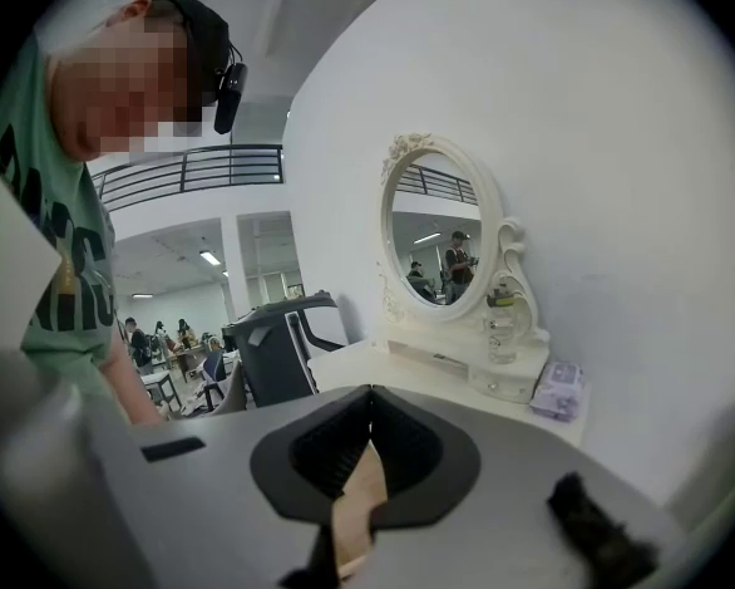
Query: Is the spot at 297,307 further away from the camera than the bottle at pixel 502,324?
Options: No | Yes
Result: Yes
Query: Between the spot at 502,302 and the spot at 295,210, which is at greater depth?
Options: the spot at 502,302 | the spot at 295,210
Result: the spot at 295,210
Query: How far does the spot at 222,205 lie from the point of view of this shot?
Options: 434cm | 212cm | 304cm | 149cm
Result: 212cm
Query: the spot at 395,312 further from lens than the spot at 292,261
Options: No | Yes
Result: No
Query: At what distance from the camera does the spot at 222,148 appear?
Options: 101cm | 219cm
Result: 219cm
